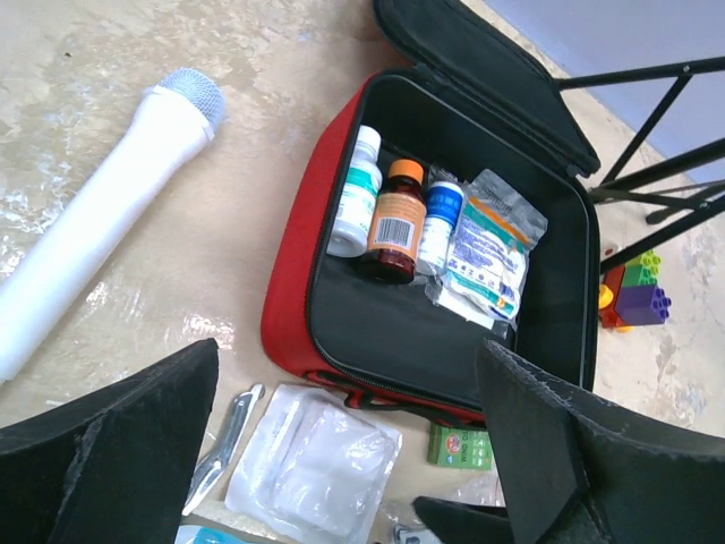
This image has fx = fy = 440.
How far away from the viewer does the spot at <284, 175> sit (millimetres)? around 350 mm
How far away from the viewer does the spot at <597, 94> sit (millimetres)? around 614 mm
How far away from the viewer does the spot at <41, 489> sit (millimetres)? around 67 mm
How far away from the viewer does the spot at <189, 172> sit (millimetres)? around 313 mm
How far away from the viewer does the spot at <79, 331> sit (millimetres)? around 261 mm
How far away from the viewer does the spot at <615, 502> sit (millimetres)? around 67 mm
